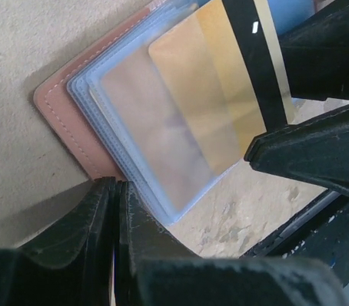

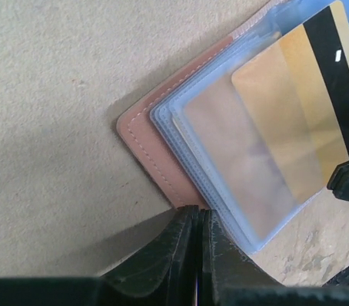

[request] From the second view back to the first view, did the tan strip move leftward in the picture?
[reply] yes
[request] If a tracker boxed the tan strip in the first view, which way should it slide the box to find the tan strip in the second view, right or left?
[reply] right
